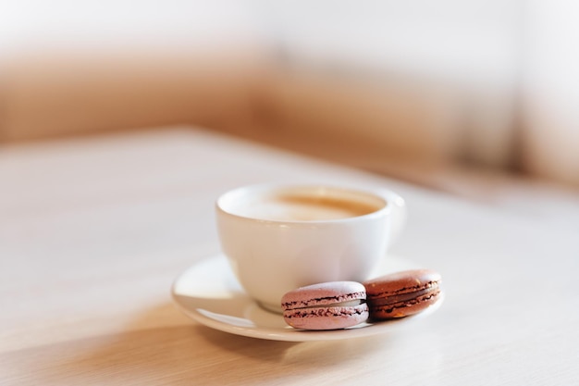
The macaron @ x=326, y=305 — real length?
4.1 centimetres
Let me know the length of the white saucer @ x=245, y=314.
14.4 centimetres
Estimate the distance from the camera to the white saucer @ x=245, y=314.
63.4 centimetres
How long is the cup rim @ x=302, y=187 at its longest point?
10.0 centimetres
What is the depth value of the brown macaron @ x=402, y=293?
59.7 centimetres
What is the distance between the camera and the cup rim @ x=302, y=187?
70.5 centimetres
